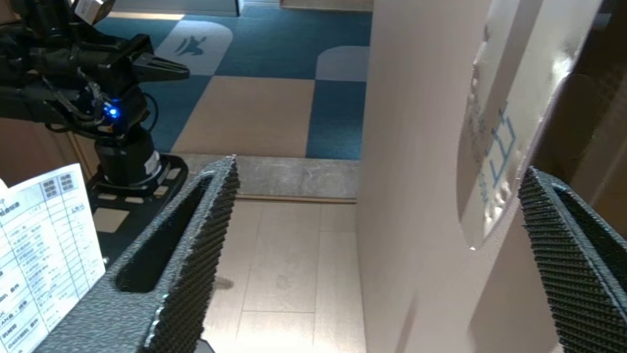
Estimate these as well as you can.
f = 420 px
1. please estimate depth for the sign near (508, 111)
14.4 centimeters
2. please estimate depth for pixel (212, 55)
249.8 centimeters
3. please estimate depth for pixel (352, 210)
141.5 centimeters
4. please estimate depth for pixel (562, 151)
17.2 centimeters
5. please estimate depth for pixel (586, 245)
8.8 centimeters
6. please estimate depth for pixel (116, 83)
57.3 centimeters
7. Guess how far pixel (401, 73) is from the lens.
63.8 centimeters
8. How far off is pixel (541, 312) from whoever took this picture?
22.2 centimeters
